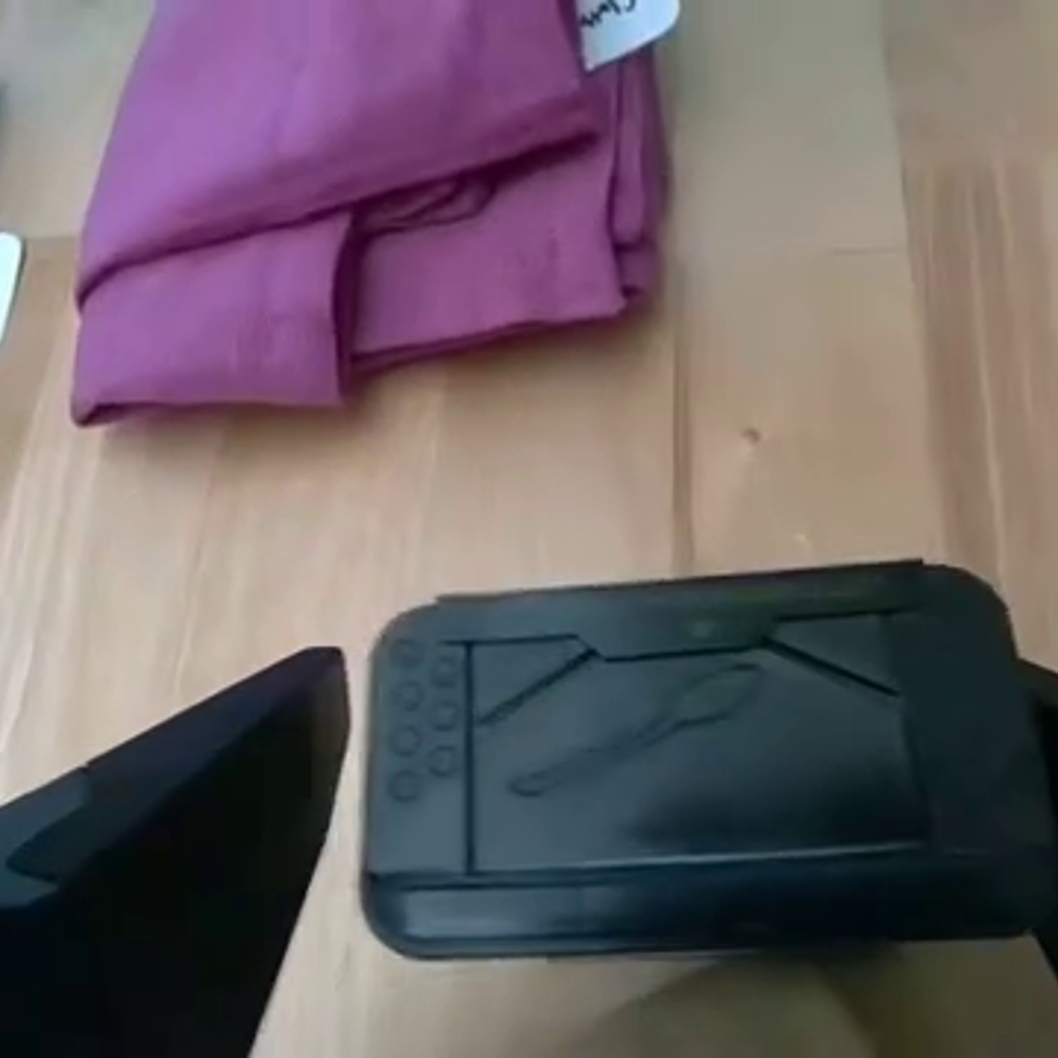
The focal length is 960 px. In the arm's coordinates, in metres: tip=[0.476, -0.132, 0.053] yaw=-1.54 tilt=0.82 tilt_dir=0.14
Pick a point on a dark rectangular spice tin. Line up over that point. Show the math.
Dark rectangular spice tin: at (700, 756)
Where the gripper would land: (642, 704)
Gap right in the picture ≈ 0.006 m
Gap up in the picture ≈ -0.013 m
Picture right, in the arm's axes = (cos(yaw), sin(yaw)) = (cos(-1.54), sin(-1.54)) = (0.031, -1.000)
Picture up, in the arm's axes = (-sin(yaw), cos(yaw)) = (1.000, 0.031)
Move = gap right × picture right + gap up × picture up = 0.006 × (0.031, -1.000) + (-0.013) × (1.000, 0.031) = (-0.013, -0.006) m
Target = tip + move = (0.476, -0.132) + (-0.013, -0.006) = (0.463, -0.138) m
Distance to move = √((-0.013)² + (-0.006)²) = 0.014 m
Lined up to begin with (within 0.02 m)? 0.014 < 0.02, so yes
